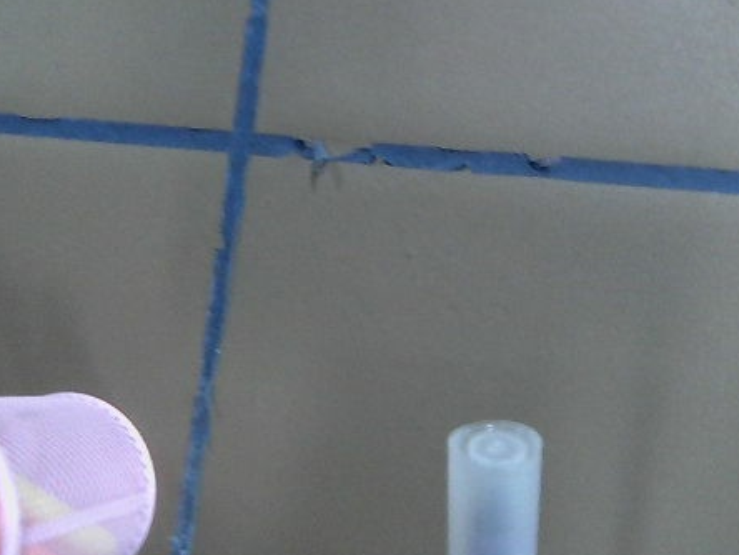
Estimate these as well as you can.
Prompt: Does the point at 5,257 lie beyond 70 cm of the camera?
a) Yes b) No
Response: b) No

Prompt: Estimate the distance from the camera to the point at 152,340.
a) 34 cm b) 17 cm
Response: a) 34 cm

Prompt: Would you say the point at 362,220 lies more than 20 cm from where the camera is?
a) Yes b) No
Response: a) Yes

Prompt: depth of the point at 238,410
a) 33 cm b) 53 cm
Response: a) 33 cm

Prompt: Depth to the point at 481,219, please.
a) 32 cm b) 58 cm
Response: a) 32 cm

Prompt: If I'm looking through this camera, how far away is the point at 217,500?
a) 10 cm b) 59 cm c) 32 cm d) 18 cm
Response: c) 32 cm

